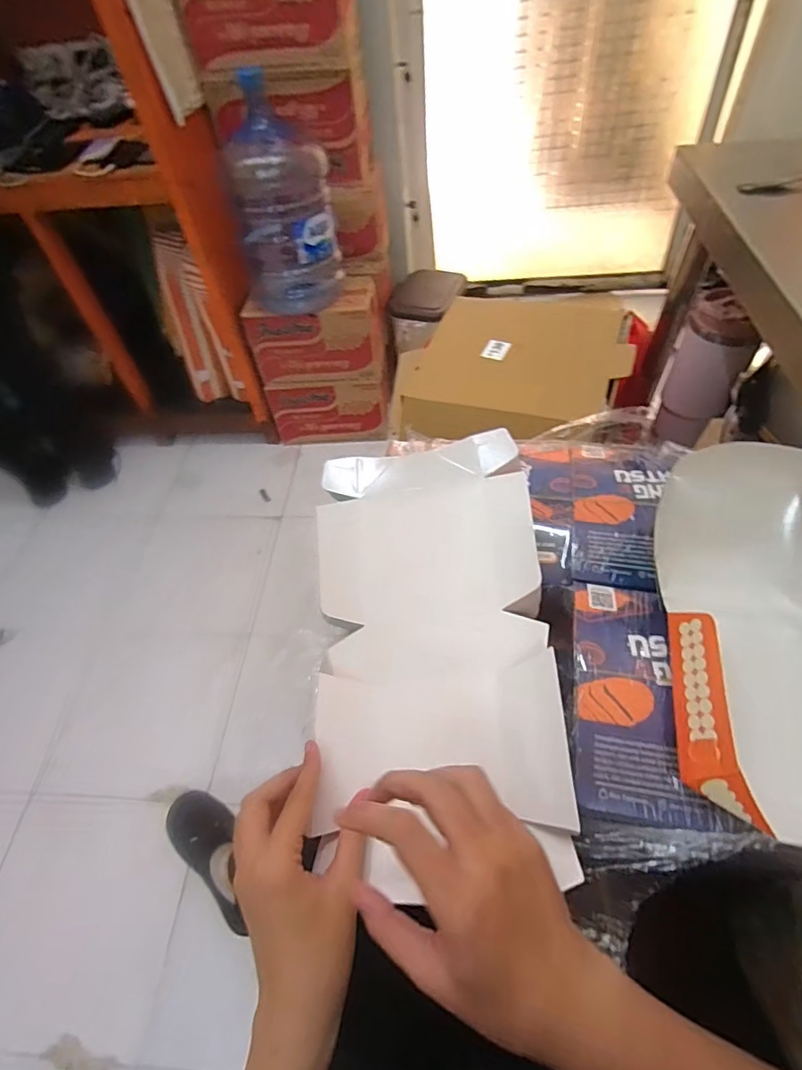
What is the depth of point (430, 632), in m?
0.364
